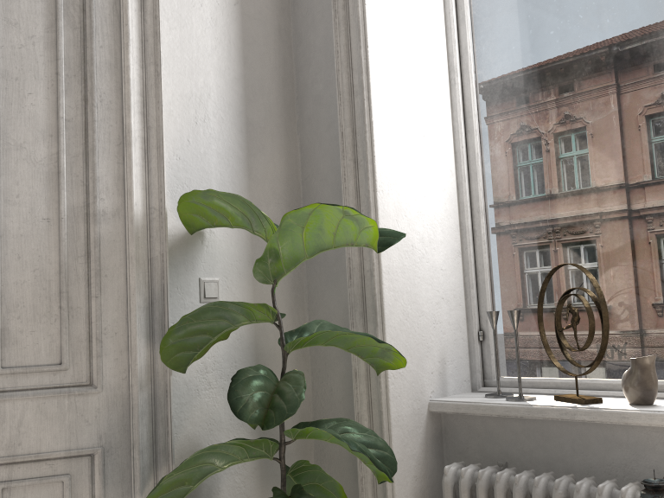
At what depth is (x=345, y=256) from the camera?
2.64 m

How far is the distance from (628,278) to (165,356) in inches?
57.6

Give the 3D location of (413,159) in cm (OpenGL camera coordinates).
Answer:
(29, 32, -271)

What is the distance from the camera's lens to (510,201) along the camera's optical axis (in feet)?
9.11

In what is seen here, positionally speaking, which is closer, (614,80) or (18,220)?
(18,220)

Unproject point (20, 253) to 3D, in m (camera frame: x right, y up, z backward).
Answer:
(-0.90, -0.01, -2.19)

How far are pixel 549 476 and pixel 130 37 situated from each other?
1.82 m

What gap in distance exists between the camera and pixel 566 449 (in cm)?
235

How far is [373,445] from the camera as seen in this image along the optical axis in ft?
6.96

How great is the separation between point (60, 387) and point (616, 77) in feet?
6.50

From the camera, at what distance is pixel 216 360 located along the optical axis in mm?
2464

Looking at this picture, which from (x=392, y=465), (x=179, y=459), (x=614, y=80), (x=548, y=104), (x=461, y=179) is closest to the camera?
(x=392, y=465)

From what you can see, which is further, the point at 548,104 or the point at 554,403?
the point at 548,104

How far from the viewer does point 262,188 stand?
2678 mm

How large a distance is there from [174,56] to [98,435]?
1201mm

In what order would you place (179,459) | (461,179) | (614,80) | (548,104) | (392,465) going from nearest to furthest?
(392,465), (179,459), (614,80), (548,104), (461,179)

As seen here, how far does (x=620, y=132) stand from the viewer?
98.4 inches

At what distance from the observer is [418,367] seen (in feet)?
8.57

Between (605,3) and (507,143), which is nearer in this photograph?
(605,3)

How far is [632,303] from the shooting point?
2.46 metres

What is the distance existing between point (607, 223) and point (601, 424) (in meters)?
0.66

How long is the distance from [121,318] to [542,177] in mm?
1494

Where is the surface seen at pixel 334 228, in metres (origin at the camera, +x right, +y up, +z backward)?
(0.01, 0.05, -2.04)
